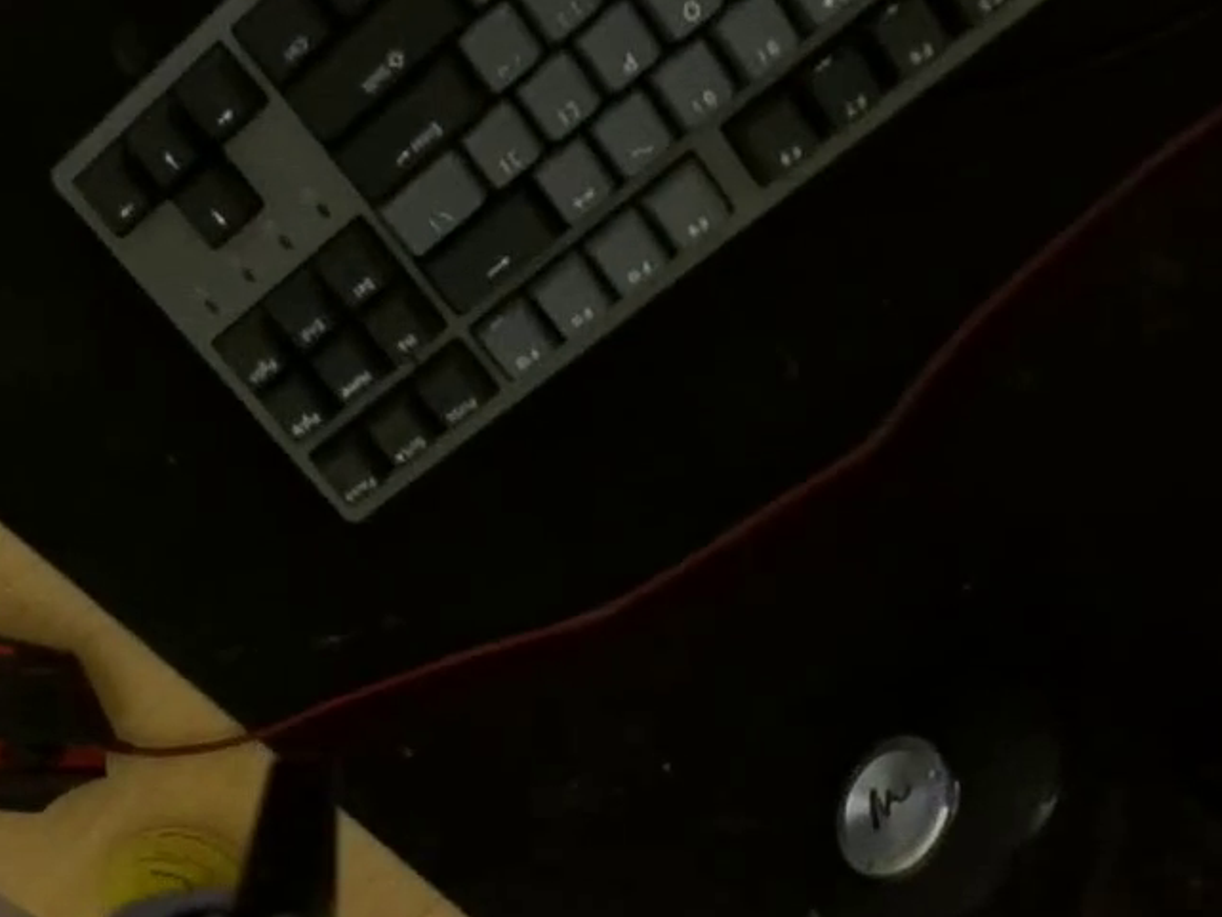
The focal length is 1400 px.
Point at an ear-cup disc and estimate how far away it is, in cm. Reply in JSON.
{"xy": [900, 807], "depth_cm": 42.3}
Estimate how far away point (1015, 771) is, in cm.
40.2
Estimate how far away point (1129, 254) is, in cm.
40.3
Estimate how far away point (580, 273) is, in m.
0.390
